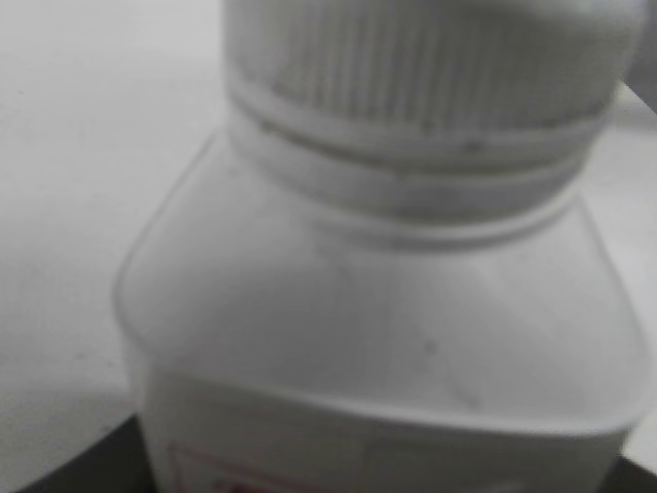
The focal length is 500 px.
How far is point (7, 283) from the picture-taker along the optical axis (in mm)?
170

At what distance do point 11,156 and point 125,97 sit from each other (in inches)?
2.84

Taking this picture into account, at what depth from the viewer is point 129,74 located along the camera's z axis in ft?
0.988

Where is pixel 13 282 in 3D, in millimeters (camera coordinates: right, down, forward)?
(-105, 18, 171)

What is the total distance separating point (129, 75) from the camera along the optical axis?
11.81 inches

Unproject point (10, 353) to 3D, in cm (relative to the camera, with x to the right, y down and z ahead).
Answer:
(-9.3, 3.6, 14.9)

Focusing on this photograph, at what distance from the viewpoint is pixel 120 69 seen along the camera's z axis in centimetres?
30.6

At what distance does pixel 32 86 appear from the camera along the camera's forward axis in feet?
0.907

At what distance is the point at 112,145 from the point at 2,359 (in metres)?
0.123

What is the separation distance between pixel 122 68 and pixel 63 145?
90 millimetres

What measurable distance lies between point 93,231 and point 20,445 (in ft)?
0.283

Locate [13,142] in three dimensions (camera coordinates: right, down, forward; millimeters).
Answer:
(-146, -40, 236)

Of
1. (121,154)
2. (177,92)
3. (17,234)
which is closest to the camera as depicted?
(17,234)

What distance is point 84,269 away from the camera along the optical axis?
0.178m

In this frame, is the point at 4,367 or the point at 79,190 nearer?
the point at 4,367

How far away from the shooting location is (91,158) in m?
0.232

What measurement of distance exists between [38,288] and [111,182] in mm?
64

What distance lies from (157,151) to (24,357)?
0.394 ft

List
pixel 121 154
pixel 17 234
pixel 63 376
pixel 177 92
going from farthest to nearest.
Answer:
pixel 177 92 > pixel 121 154 > pixel 17 234 > pixel 63 376

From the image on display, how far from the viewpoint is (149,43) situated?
0.338 meters

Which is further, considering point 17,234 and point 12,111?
point 12,111

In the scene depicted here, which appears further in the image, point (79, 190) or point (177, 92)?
point (177, 92)

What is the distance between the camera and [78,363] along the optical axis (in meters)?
0.148
